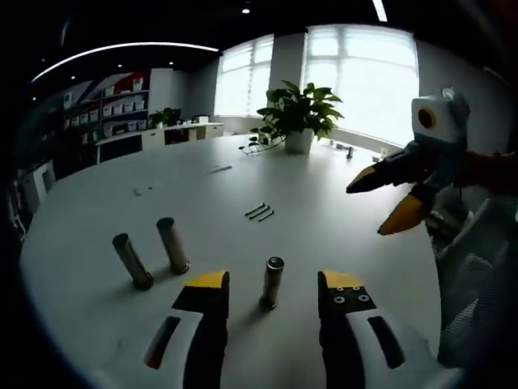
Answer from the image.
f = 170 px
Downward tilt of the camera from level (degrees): 26
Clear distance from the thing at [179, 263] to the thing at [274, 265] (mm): 88
